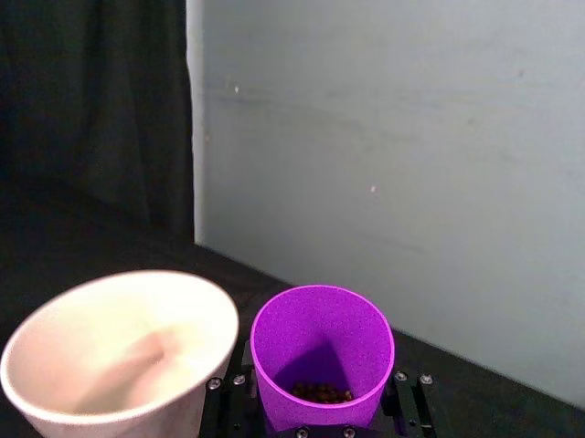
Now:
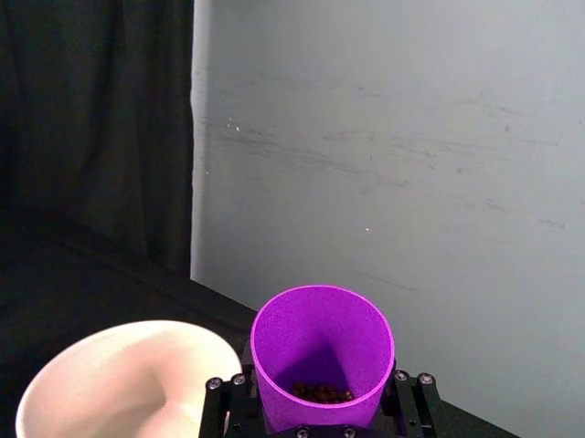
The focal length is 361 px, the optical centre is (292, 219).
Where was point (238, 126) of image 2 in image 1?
[236, 86]
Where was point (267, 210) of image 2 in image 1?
[269, 173]
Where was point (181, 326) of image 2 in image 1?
[177, 278]
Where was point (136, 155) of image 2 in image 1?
[133, 121]
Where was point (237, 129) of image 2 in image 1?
[236, 89]
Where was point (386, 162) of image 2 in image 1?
[390, 117]
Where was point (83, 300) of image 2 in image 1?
[83, 263]
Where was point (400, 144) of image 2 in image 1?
[406, 96]
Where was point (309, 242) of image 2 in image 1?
[313, 204]
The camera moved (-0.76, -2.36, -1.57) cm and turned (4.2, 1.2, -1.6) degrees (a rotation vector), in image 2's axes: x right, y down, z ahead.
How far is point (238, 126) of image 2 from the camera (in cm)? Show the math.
In image 1: (236, 86)
Lens distortion: small
Corrected for the turn = (236, 86) rotated by (-4.2, -1.2, 1.6) degrees = (233, 113)
Disparity in y = 113 - 126 = -13 px
Pixels from centre = 113 - 219 = -106 px
Depth = (focal length * move down - pixels from centre * move ahead) / disparity = (361 * (-2.36) - (-106) * (-1.57)) / (-13) = (-851.96 - 166.42) / (-13) = -1018.38 / (-13) = 78.3 cm
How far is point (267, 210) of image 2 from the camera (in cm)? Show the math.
In image 1: (269, 173)
Lens distortion: small
Corrected for the turn = (269, 173) rotated by (-4.2, -1.2, 1.6) degrees = (262, 199)
Disparity in y = 199 - 210 = -11 px
Pixels from centre = 199 - 219 = -20 px
Depth = (focal length * move down - pixels from centre * move ahead) / disparity = (361 * (-2.36) - (-20) * (-1.57)) / (-11) = (-851.96 - 31.4) / (-11) = -883.36 / (-11) = 80.3 cm
